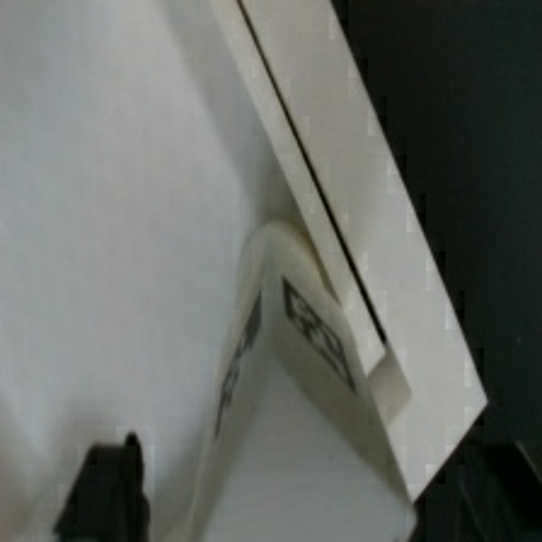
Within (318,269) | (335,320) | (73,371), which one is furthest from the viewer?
(73,371)

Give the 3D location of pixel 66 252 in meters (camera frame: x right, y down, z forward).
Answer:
(-0.082, -0.003, 0.151)

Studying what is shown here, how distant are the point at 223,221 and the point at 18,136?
0.079 m

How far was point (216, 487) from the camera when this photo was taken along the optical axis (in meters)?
0.068

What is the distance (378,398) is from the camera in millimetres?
149

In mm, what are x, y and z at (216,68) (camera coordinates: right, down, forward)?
(-22, -42, 143)

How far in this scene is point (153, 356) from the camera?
158 mm

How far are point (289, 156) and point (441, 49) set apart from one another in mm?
69

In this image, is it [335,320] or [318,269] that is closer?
[335,320]

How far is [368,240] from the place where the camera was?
0.128 m

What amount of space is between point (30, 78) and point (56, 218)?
3.0 cm

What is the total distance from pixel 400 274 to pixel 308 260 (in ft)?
0.103

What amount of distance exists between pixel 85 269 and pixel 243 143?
0.069 metres

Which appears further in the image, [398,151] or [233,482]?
[398,151]

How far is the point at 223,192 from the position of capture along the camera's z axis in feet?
0.490

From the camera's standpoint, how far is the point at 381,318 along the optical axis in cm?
13.3

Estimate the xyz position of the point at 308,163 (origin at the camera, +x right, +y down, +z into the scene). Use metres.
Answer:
(0.011, -0.019, 0.126)

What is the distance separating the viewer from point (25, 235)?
0.491 ft

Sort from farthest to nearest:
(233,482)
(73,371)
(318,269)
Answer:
(73,371) > (318,269) > (233,482)

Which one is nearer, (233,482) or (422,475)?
(233,482)

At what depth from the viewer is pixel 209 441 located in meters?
0.093

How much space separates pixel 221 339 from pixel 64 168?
2.78 inches

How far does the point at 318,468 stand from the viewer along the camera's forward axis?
2.59 inches
